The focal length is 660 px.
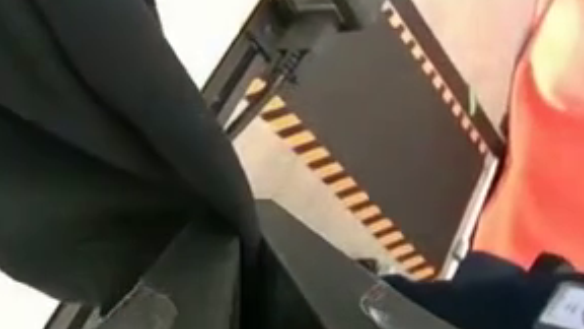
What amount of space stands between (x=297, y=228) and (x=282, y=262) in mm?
13

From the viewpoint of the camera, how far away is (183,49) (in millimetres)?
298

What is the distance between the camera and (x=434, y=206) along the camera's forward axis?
6.917 ft

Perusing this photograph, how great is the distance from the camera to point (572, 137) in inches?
96.66

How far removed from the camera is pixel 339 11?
0.31 metres

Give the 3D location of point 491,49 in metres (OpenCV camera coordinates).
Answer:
(0.656, -0.389, 2.321)

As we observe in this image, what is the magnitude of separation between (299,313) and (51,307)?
0.21 m

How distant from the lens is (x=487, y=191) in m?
2.40

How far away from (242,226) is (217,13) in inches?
9.22

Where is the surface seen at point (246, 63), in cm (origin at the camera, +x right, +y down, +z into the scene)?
(-2.4, -5.0, 32.9)

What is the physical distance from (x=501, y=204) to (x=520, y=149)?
218mm

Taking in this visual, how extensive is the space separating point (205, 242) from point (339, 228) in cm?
165.2

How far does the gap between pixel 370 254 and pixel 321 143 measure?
1.038ft

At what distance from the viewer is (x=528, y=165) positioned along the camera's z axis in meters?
2.53

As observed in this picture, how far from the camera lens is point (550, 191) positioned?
2.43m

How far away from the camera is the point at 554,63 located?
2.53 metres

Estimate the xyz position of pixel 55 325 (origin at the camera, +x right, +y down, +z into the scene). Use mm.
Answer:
(-94, 65, 255)

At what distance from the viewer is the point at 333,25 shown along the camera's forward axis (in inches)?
12.23
